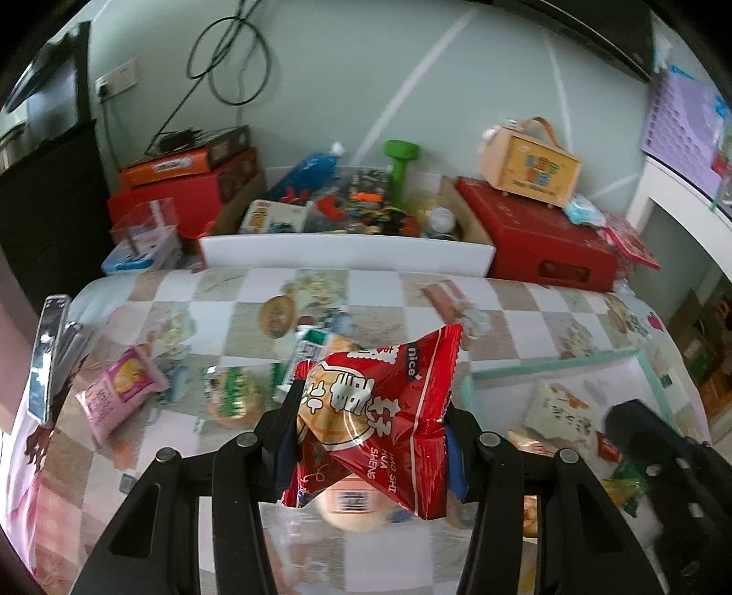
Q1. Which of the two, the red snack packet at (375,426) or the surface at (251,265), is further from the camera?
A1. surface at (251,265)

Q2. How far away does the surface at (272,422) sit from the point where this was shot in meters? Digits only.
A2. 0.086

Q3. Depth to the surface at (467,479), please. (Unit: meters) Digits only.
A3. 0.066

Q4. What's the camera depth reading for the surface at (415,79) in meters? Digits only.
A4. 0.411

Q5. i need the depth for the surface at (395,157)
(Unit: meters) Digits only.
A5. 0.489

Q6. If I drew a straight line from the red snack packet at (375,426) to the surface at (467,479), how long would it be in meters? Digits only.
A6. 0.034

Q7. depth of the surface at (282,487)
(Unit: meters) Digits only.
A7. 0.071

